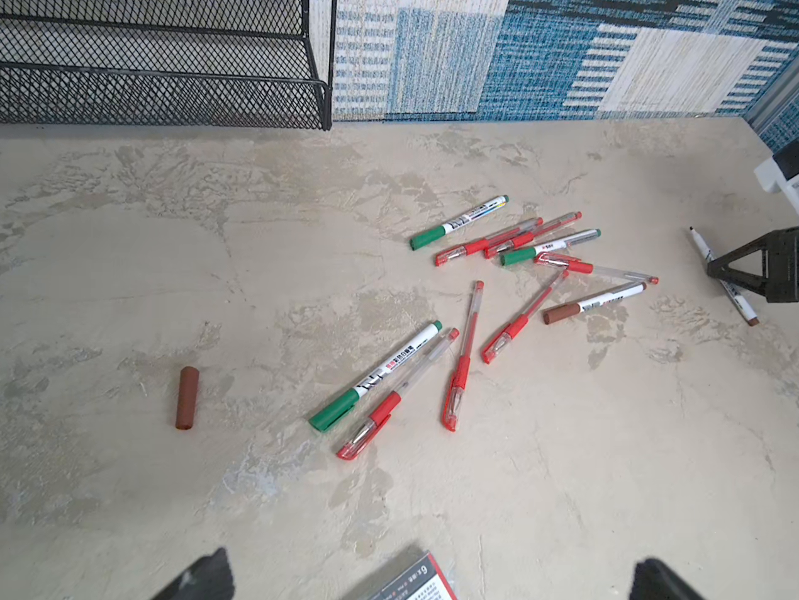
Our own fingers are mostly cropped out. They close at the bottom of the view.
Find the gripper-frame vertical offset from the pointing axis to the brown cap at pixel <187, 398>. 0.084 m down.
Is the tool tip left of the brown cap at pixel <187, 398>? no
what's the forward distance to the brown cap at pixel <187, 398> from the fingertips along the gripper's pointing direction 0.197 m forward.
